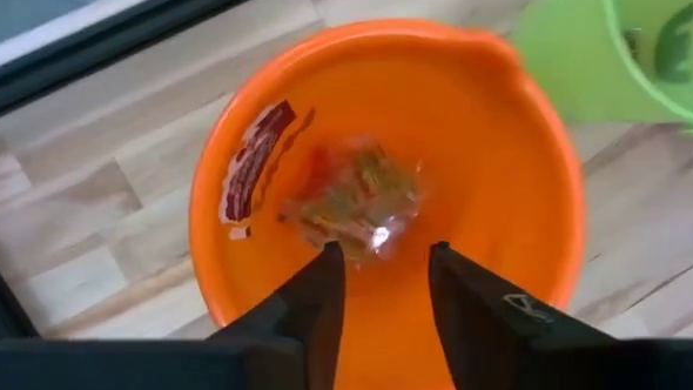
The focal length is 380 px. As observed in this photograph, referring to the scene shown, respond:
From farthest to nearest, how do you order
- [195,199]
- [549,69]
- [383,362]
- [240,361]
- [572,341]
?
[549,69] → [383,362] → [195,199] → [572,341] → [240,361]

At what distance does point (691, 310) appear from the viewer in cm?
32.5

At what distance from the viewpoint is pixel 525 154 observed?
0.582ft

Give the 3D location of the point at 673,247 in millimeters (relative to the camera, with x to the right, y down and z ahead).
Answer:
(284, 45, 321)

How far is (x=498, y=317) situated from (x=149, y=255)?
267mm

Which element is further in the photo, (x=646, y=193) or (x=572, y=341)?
(x=646, y=193)

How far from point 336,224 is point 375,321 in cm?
7.3

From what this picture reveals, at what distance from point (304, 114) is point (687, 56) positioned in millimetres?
283

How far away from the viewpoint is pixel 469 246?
0.227 meters

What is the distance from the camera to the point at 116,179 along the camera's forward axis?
0.878 ft

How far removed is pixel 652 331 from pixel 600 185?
0.138 meters

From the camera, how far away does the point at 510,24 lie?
296mm

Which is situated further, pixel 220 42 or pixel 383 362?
pixel 220 42

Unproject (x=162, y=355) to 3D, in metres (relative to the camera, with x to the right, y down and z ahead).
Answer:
(-0.017, 0.015, 0.035)

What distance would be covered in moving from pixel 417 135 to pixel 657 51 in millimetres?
218

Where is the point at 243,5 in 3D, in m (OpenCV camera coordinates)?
(-0.074, -0.136, 0.272)

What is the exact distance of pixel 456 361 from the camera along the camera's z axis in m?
0.085

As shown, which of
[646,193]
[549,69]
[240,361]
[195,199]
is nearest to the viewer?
[240,361]

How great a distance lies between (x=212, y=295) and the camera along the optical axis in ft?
0.490

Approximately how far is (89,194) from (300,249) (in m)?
0.152

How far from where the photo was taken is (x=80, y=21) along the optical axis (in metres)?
0.253

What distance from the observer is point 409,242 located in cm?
27.0

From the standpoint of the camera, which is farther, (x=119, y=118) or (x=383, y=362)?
(x=119, y=118)
